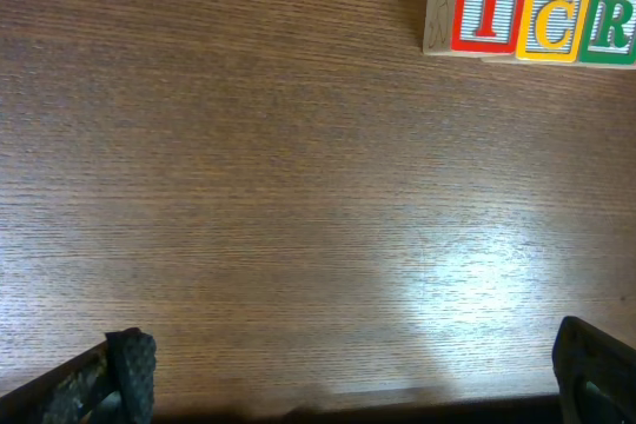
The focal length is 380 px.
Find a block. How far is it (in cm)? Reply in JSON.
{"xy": [471, 25], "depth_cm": 15.6}
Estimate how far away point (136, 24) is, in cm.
16.0
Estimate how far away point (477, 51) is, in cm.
16.2
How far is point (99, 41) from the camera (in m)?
0.159
